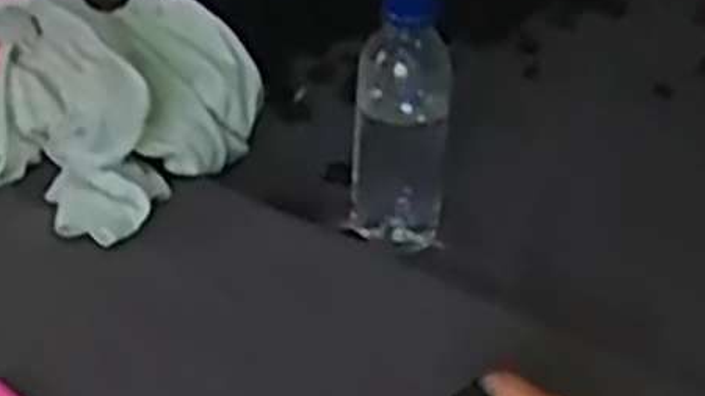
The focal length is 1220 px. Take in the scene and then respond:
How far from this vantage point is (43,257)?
2.436 feet

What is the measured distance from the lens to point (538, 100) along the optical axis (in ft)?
3.702

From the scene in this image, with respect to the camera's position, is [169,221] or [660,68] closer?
[169,221]

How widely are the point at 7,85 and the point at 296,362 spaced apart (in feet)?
1.049

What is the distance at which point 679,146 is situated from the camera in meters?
1.028

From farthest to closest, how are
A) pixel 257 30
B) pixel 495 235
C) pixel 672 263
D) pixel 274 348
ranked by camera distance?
pixel 257 30
pixel 495 235
pixel 672 263
pixel 274 348

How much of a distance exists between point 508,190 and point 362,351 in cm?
48.3

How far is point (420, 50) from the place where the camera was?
0.761 m

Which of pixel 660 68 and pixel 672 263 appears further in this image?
pixel 660 68

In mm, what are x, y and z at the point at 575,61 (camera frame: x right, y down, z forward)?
(209, -128, 1134)

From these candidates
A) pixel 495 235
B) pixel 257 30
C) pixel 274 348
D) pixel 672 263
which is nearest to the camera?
pixel 274 348

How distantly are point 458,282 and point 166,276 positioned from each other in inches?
6.82

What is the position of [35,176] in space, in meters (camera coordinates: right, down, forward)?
(-0.211, -0.014, 0.834)

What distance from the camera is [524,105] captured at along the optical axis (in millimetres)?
1127

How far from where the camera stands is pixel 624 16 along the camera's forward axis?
1175 millimetres

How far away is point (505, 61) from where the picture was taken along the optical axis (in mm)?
1147

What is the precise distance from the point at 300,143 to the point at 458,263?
0.225 meters

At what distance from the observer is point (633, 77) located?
110.1cm

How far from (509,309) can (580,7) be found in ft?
1.746

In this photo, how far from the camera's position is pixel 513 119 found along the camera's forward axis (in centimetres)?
112.3

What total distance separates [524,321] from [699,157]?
14.88 inches

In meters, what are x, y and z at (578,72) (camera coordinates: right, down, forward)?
(0.211, -0.117, 1.132)
